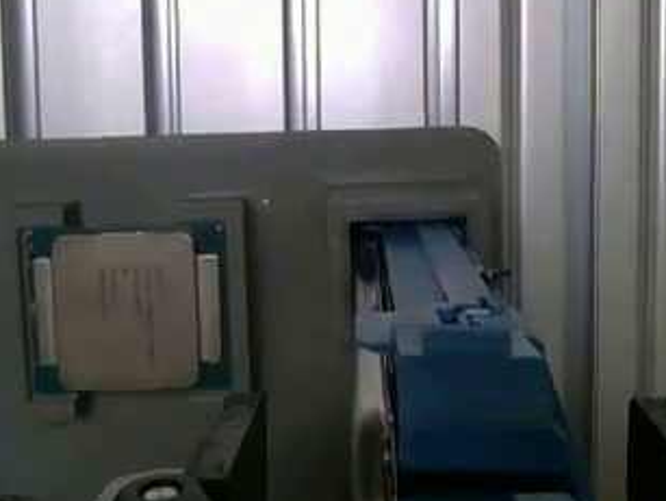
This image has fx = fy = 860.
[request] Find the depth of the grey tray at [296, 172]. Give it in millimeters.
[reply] 233 millimeters.
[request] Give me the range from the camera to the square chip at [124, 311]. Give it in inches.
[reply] 9.0 inches.
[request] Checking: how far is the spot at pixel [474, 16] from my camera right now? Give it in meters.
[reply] 0.233 meters.
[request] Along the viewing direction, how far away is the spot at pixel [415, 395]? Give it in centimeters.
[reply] 10.7 centimeters.
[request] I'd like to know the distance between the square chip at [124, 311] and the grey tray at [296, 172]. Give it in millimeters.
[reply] 57 millimeters.
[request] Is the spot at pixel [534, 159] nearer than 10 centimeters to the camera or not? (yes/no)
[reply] No.
